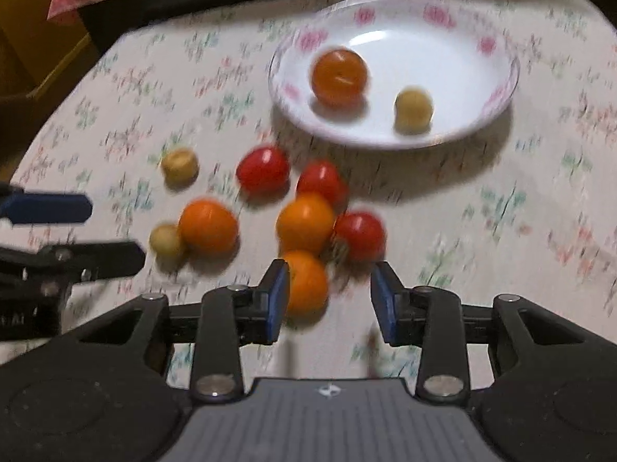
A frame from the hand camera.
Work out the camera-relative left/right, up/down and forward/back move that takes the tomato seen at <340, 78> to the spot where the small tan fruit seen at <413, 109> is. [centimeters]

4.6 centimetres right / 2.4 centimetres down / 1.4 centimetres back

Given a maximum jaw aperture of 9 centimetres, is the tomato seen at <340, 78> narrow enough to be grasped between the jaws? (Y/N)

Y

